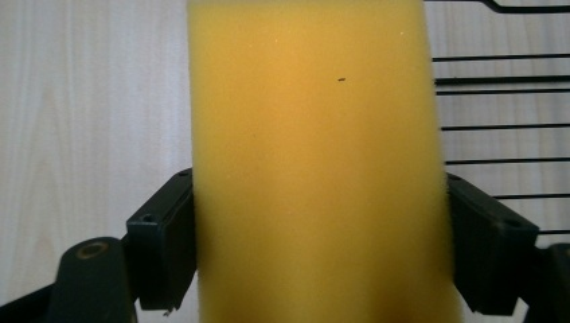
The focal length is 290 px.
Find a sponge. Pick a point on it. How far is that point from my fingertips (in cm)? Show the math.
Where the fingertips would meet: pixel (307, 183), depth ≈ 11.2 cm
Sponge: pixel (316, 155), depth ≈ 6.7 cm
Ahead = object depth - fingertip depth = 6.7 - 11.2 = -4.5 cm
Right of the fingertips ≈ -0.2 cm
Down from the fingertips ≈ -1.0 cm
Total distance = √(ahead² + right² + down²) = √((-4.5)² + (-0.2)² + (-1.0)²) = 4.6 cm
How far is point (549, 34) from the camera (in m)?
0.183
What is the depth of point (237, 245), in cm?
7.0
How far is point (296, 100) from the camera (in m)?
0.067
